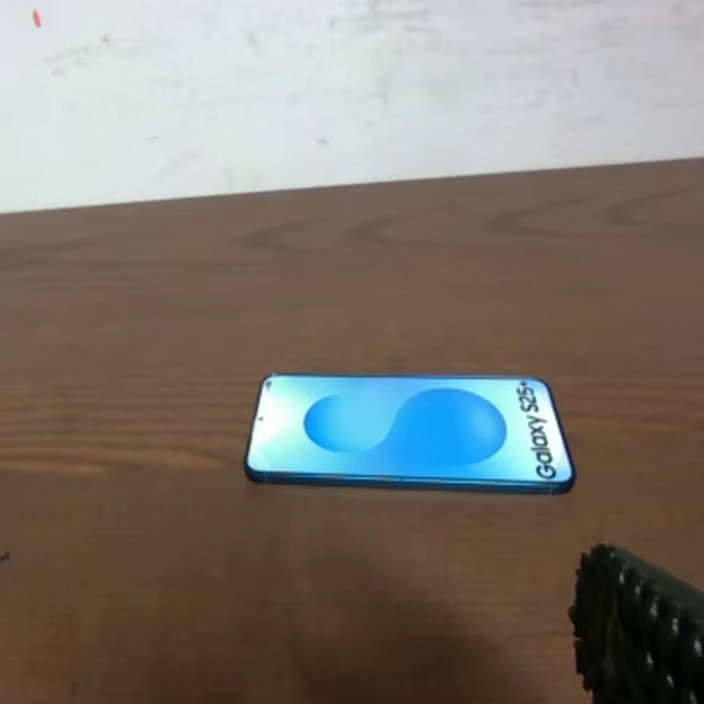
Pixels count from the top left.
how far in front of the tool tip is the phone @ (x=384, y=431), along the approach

I'd say 20.7 centimeters.

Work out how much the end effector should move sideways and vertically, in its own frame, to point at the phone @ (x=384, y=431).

Shift 5.7 centimeters to the right and 10.9 centimeters down.

